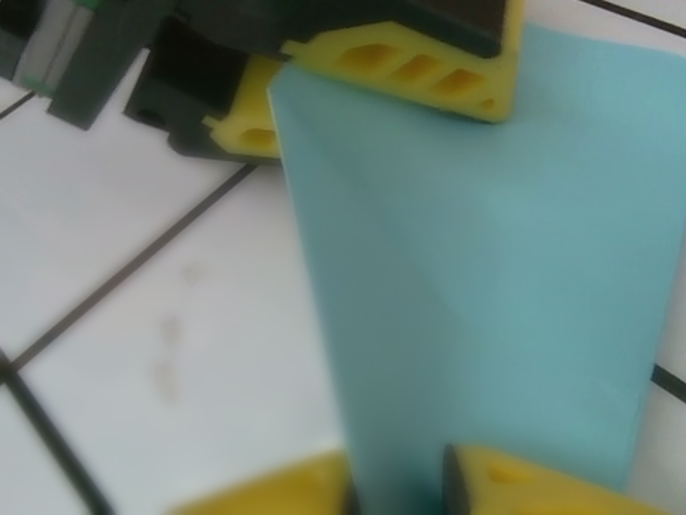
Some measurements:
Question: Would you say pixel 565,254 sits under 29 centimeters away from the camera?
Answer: Yes

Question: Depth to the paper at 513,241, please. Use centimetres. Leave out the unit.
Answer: 13.2

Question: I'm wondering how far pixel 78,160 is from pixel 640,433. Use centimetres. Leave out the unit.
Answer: 18.3

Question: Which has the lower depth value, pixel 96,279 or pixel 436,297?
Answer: pixel 436,297

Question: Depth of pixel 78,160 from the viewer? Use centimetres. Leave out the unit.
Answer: 20.0

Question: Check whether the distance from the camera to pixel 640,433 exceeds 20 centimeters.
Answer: No

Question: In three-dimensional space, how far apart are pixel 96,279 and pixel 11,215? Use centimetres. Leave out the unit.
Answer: 4.6

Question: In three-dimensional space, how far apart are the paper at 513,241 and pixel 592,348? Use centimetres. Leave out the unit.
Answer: 3.0

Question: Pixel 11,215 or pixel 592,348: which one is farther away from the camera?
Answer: pixel 11,215

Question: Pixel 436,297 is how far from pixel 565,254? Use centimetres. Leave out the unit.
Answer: 3.1

